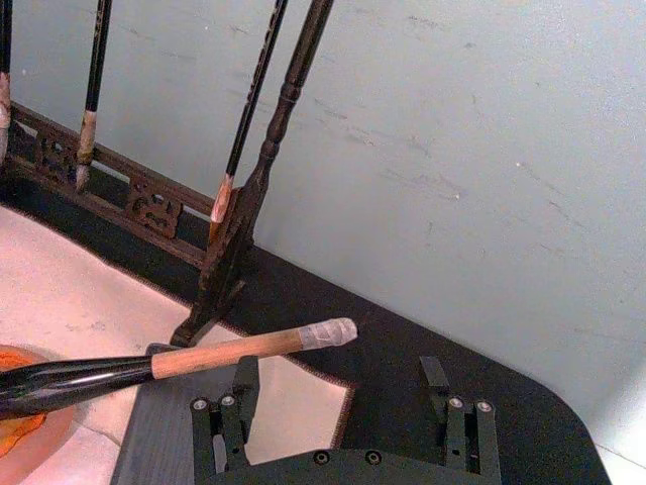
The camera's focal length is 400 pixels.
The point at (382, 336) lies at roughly 41.8 centimetres from the camera.
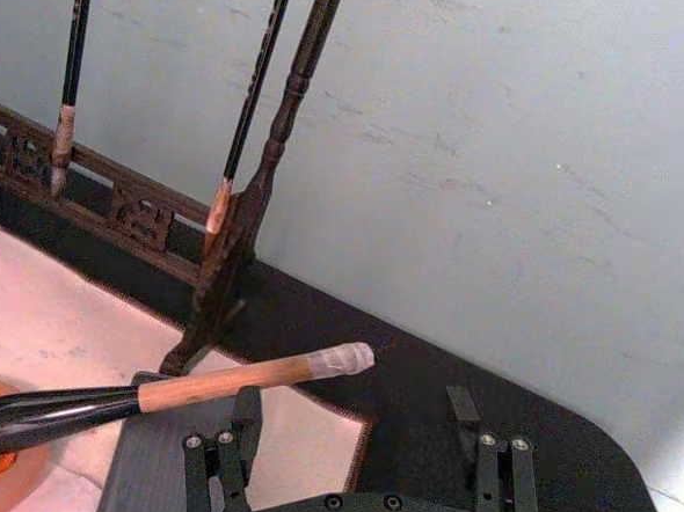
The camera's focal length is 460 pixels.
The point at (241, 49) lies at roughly 42.0 centimetres from the camera.
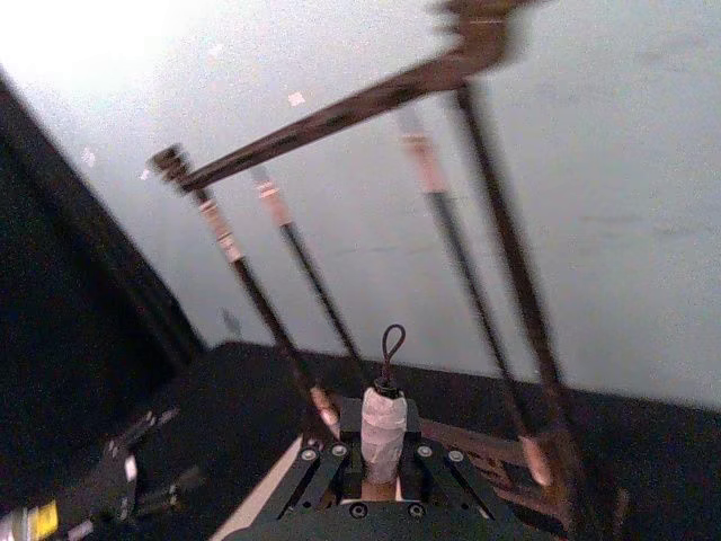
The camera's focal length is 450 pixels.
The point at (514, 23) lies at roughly 15.4 centimetres from the camera.
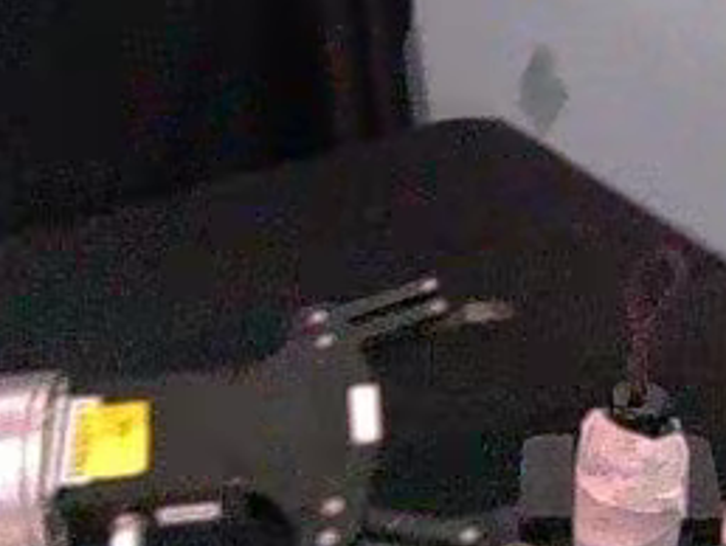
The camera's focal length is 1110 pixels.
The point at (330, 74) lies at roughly 95.6 centimetres from the camera.
